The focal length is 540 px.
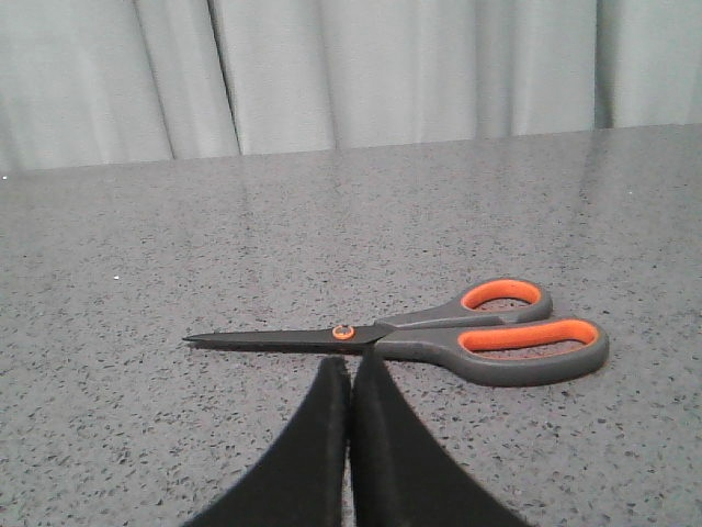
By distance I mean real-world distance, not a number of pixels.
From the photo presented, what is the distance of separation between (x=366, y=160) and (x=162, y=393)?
1.179ft

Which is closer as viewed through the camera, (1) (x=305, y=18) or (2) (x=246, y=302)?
(2) (x=246, y=302)

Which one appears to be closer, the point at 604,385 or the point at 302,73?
the point at 604,385

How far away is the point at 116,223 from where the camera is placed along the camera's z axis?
17.17 inches

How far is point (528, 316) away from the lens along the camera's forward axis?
268mm

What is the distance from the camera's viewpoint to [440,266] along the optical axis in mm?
339

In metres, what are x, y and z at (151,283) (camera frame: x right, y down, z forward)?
(-0.125, 0.026, 0.340)

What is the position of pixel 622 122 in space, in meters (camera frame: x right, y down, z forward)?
(0.302, -0.133, 0.609)

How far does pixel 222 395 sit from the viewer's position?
240mm

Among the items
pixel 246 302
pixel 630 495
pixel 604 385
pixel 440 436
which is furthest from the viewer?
pixel 246 302

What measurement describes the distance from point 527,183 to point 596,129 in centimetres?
21.1

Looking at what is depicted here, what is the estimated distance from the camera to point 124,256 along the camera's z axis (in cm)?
37.9

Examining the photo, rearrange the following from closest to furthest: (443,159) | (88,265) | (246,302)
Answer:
(246,302), (88,265), (443,159)

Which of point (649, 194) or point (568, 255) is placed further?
point (649, 194)

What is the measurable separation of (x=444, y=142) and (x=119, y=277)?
38.0 cm

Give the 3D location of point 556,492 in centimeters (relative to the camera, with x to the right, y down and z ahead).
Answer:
(7.0, 8.5, 18.6)

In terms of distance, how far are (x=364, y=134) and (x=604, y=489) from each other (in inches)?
18.80

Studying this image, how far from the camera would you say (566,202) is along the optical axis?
0.422 metres

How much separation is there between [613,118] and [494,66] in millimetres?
152

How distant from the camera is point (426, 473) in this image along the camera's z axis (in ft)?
0.237

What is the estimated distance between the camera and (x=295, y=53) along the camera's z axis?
55.3 centimetres

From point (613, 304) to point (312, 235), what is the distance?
0.201 m

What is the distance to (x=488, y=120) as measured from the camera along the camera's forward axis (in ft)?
2.002
